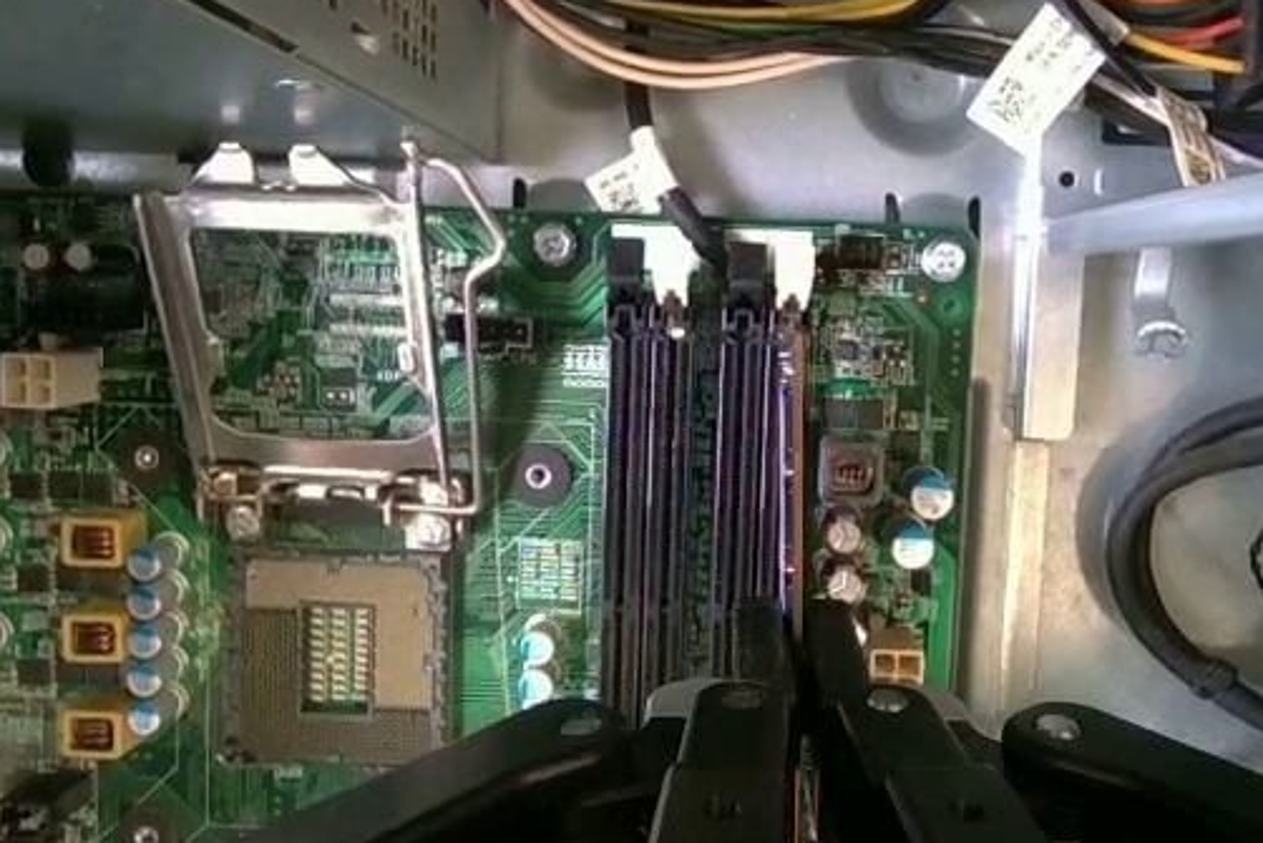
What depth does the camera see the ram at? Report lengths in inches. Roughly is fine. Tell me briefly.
7in or so.
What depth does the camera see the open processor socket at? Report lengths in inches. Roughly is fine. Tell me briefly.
7in or so.
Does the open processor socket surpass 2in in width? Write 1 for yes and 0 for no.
0
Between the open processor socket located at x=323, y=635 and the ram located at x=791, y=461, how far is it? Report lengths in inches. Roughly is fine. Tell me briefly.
Close to 4in.
